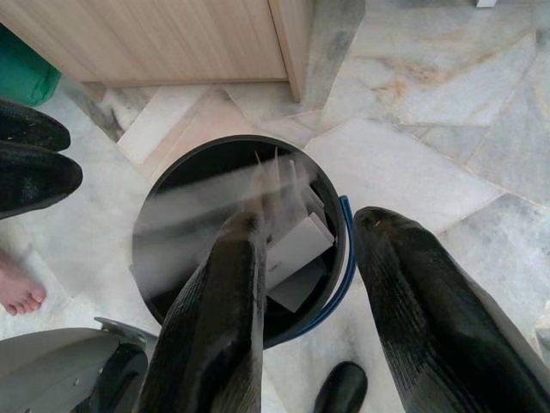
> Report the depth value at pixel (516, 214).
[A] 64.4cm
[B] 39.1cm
A
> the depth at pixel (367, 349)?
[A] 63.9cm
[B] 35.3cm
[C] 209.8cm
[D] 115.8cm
A
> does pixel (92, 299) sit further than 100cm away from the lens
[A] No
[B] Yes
A
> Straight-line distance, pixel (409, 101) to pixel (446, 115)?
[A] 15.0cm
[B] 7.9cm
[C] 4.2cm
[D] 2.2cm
B
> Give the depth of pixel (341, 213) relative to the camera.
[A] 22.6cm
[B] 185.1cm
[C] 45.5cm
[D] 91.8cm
C
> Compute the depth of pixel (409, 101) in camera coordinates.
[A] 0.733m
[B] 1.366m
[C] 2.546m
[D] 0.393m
A
